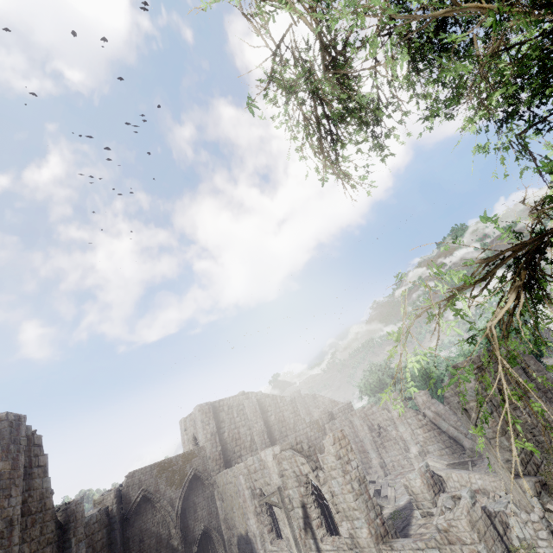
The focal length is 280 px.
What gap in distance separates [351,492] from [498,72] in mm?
16027

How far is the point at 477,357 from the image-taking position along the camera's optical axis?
18344mm

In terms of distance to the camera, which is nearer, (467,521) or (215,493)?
(467,521)

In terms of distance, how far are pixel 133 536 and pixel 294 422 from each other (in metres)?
16.8

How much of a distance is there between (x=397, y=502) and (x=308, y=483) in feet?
26.9

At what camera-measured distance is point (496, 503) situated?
11523mm

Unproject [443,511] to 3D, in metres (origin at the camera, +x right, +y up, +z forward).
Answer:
(6.26, -8.82, 10.36)

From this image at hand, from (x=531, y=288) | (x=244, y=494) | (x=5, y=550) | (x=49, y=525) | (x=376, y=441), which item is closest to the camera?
(x=531, y=288)

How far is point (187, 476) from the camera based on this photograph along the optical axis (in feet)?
73.4

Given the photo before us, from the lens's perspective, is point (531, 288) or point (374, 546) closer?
point (531, 288)

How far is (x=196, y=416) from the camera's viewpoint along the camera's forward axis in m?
26.4

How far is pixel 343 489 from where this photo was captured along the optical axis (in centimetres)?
1313

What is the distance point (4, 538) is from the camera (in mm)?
10641

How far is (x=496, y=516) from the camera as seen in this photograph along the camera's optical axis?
1055cm

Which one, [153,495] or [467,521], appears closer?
[467,521]

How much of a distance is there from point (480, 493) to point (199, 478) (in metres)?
20.0

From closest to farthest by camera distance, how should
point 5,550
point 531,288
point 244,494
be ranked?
1. point 531,288
2. point 5,550
3. point 244,494

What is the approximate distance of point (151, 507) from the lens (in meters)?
20.1

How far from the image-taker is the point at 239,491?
20.1 m

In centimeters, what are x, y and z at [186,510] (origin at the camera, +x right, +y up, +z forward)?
(-694, -1798, 2127)

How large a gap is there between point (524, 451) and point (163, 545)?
23.4 metres

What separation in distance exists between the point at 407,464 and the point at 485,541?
753 inches

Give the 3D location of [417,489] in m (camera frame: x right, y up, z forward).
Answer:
(7.80, -11.76, 15.27)
